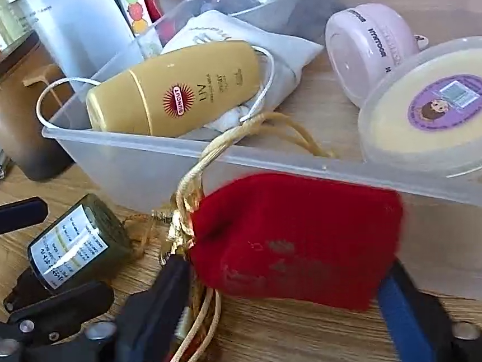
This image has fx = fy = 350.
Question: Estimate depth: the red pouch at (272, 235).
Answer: 8.8 centimeters.

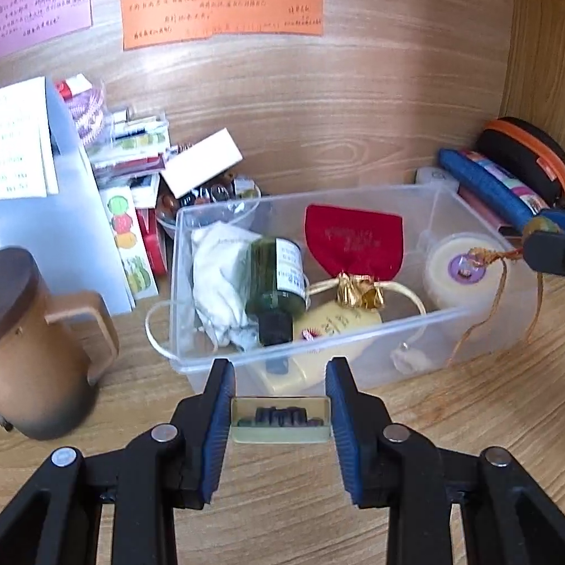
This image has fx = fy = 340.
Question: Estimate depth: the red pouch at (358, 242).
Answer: 25.1 centimeters.

